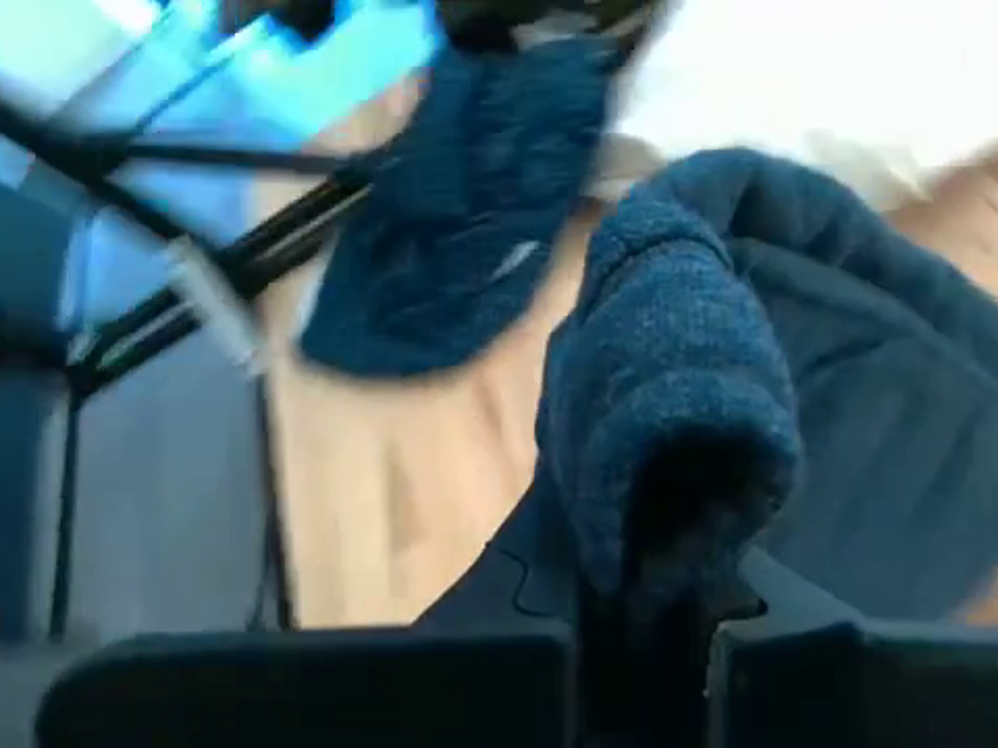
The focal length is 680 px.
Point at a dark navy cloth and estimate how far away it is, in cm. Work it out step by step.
Position in the image: (443, 248)
Edge pixels: (397, 375), (523, 54)
Apparent size = sqrt((523 - 397)^2 + (375 - 54)^2) = 345 px
True size ≈ 30.2 cm
Depth = focal length * true size / apparent size = 680 * 30.2 / 345 = 59.5 cm
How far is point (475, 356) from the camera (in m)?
0.587
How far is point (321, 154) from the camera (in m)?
0.644
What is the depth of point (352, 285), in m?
0.640
